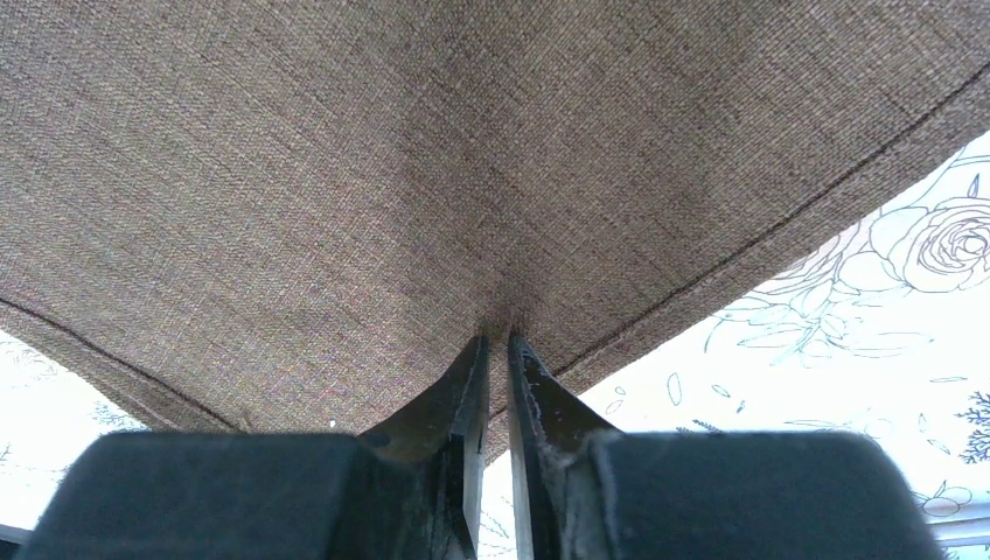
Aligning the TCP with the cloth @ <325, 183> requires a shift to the left.
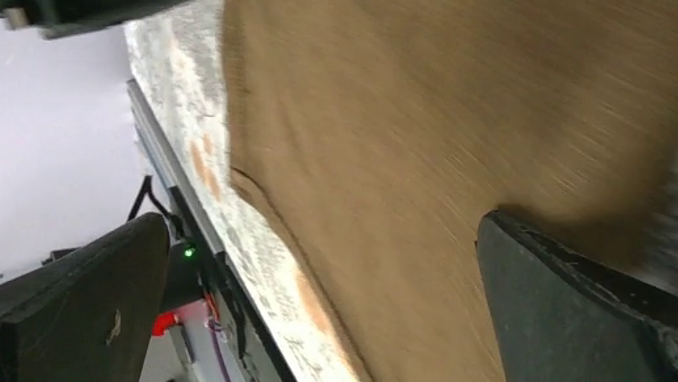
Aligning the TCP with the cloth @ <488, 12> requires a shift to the right.
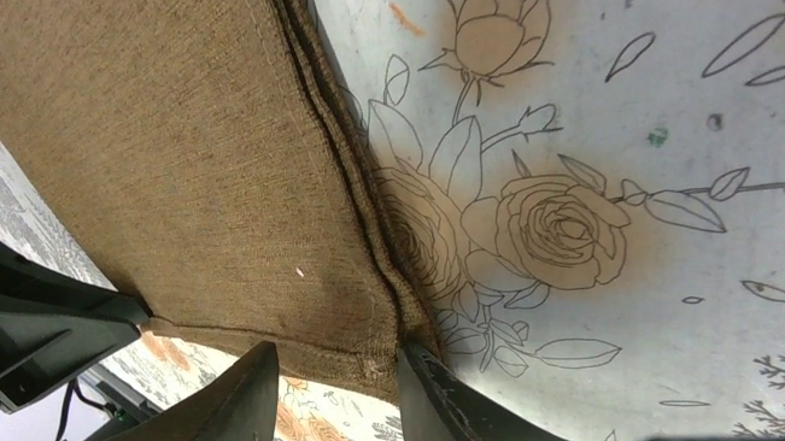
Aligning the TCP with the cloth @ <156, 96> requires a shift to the left.
